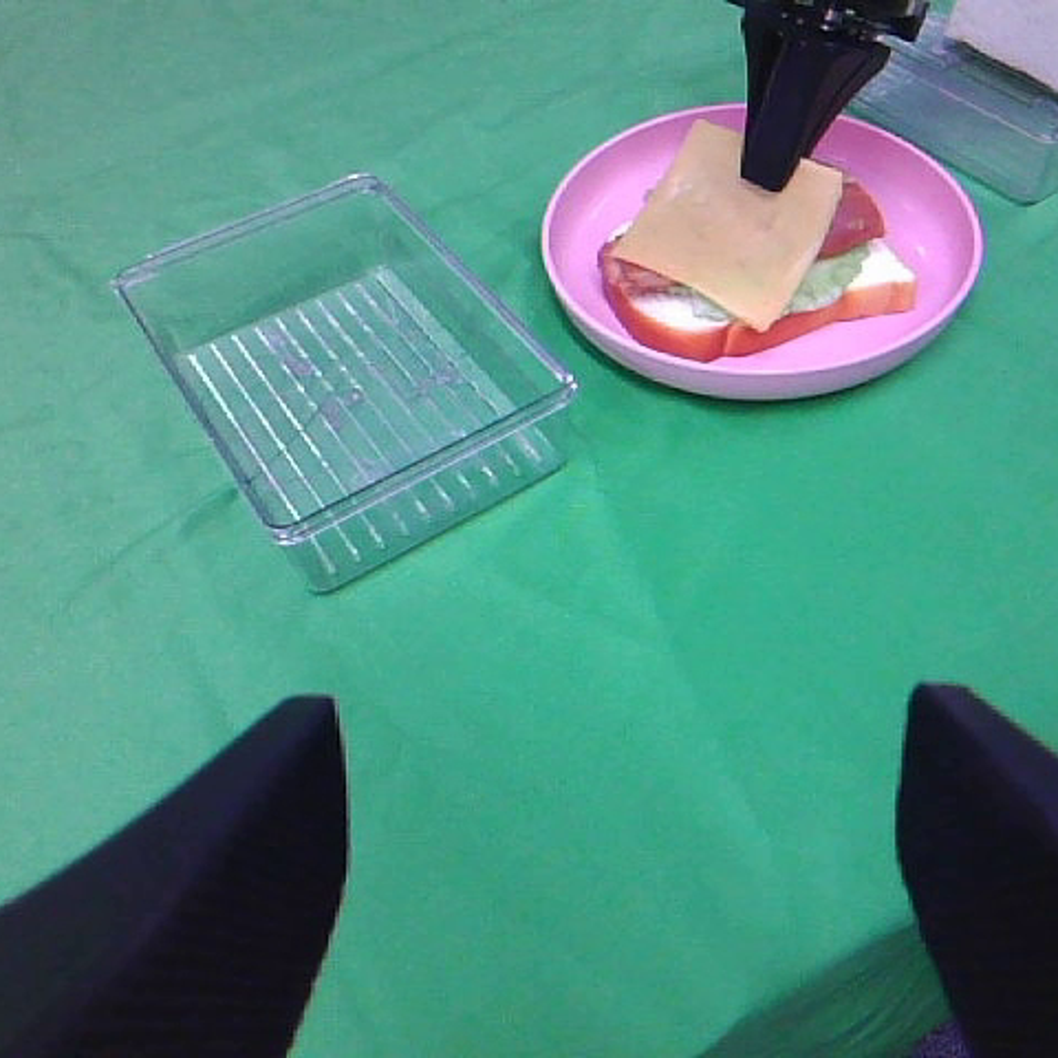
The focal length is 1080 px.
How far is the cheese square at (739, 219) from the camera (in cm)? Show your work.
Real span ≈ 8.4 cm
Endpoints: (663, 179), (815, 259)
Span in the image = sqrt((815 - 663)^2 + (259 - 179)^2) = 172 px
Depth = focal length * real span / span in the image = 1080 * 8.4 / 172 = 52.7 cm
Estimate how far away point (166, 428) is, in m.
0.50
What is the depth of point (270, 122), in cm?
66.3
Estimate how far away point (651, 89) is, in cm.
67.2
